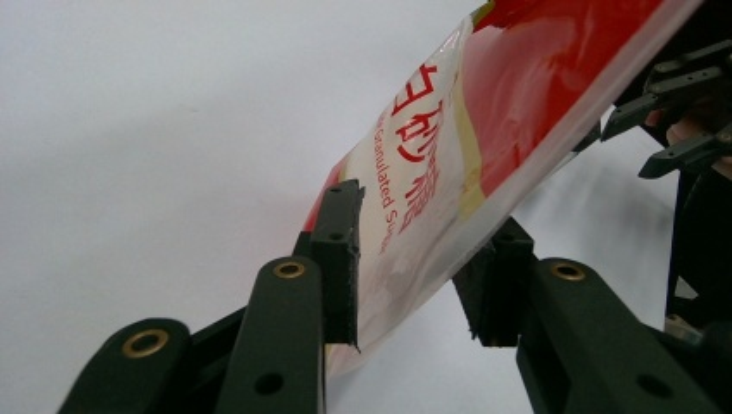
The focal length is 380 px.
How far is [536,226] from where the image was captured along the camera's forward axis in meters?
0.308

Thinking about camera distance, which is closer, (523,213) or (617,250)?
(523,213)

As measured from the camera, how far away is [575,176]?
379 millimetres

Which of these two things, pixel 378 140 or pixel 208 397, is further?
pixel 378 140

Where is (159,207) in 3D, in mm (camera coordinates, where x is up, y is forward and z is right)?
(0, 184, -102)

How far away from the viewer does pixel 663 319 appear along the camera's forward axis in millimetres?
313

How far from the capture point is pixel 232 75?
0.255m

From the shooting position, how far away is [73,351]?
0.141 metres

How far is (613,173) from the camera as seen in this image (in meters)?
0.417

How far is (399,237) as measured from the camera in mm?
94

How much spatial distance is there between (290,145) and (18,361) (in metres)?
0.163

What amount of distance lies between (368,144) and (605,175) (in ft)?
1.223

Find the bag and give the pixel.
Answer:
(448, 164)

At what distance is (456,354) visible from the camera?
0.691 feet

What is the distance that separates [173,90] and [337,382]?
19.2 centimetres

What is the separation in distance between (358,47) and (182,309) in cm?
27.0

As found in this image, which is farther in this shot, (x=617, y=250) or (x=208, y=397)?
(x=617, y=250)

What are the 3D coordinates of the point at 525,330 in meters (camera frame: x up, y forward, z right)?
(-0.025, 0.077, 0.033)
